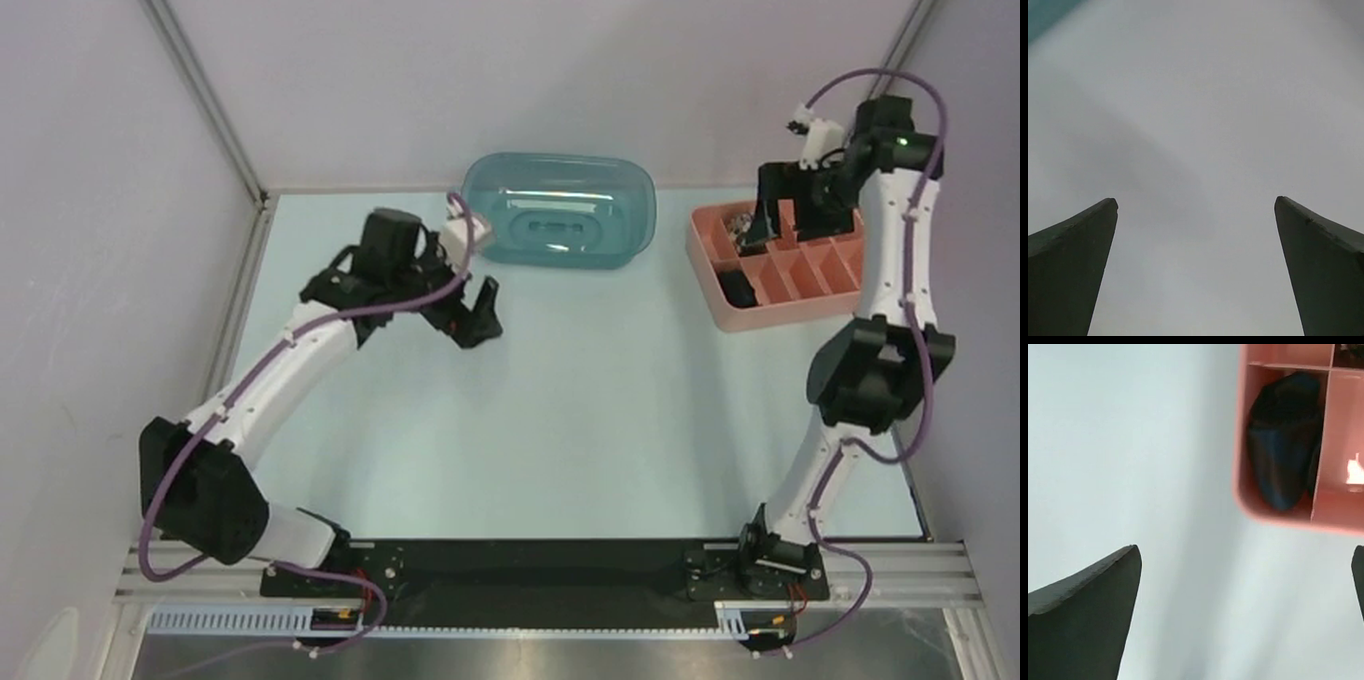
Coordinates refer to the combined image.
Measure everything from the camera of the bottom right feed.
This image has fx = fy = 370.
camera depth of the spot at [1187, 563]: 417 millimetres
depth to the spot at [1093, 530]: 450 millimetres
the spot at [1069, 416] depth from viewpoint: 417 millimetres
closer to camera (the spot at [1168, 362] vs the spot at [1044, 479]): the spot at [1168, 362]
